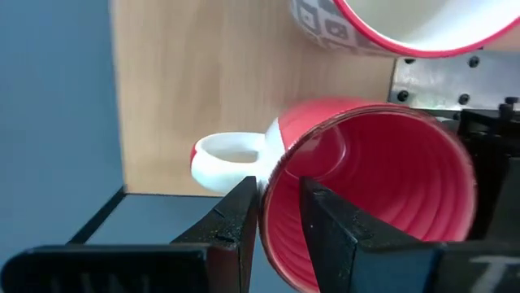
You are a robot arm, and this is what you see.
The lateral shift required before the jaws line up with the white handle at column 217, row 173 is 30 mm left.
